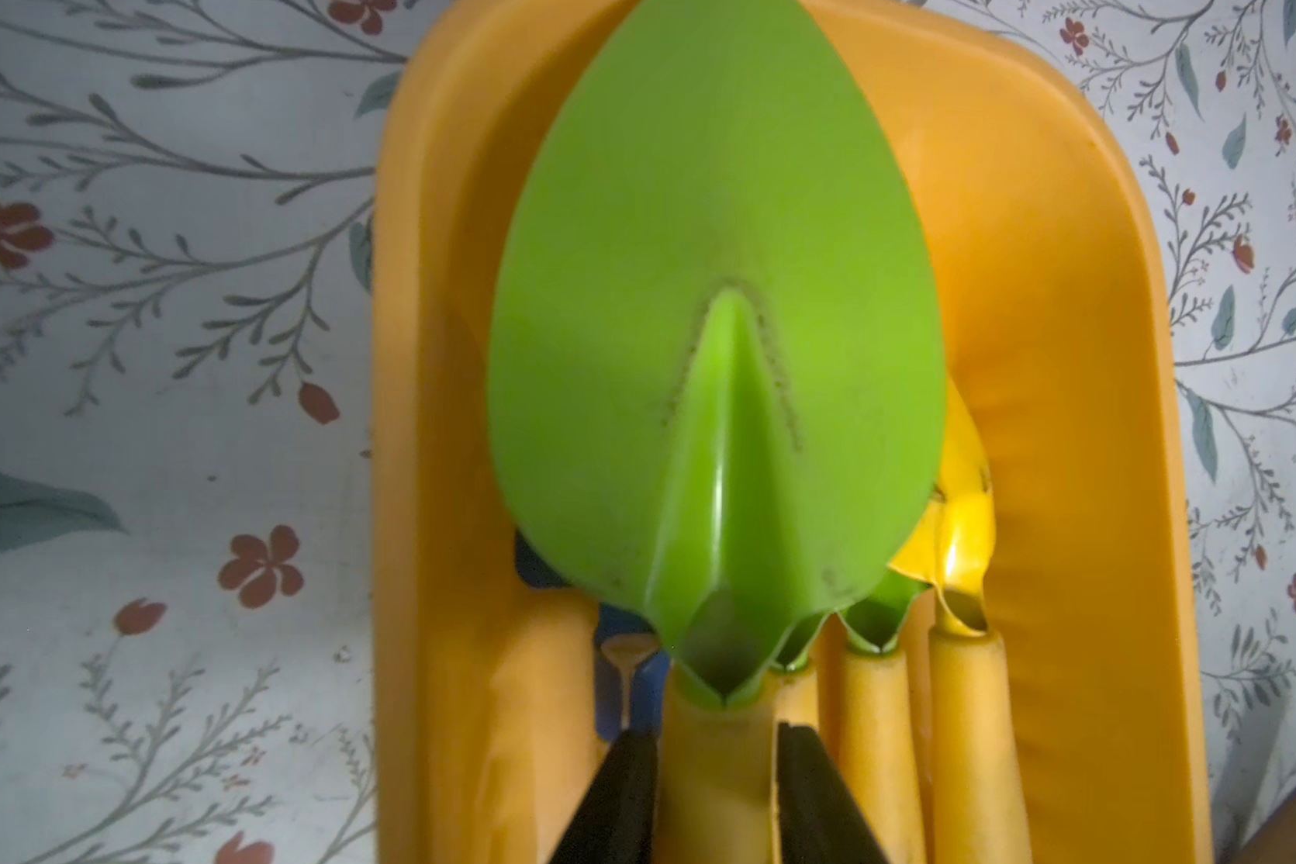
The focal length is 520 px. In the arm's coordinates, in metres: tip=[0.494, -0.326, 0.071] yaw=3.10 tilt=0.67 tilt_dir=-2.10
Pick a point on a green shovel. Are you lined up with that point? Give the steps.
Green shovel: pixel (714, 315)
Spot straight below the gripper: (707, 753)
Error right in the image ≈ -0.009 m
Error up in the image ≈ 0.066 m
Image right, in the arm's axes = (cos(yaw), sin(yaw)) = (cos(3.10), sin(3.10)) = (-0.999, 0.042)
Image up, in the arm's axes = (-sin(yaw), cos(yaw)) = (-0.042, -0.999)
Move = error right × image right + error up × image up = -0.009 × (-0.999, 0.042) + 0.066 × (-0.042, -0.999) = (0.006, -0.066) m
New position = tip + move = (0.494, -0.326) + (0.006, -0.066) = (0.500, -0.392) m
Distance to move = √(0.006² + (-0.066)²) = 0.066 m
Lined up (within 0.02 m)? 0.066 ≥ 0.02, so no
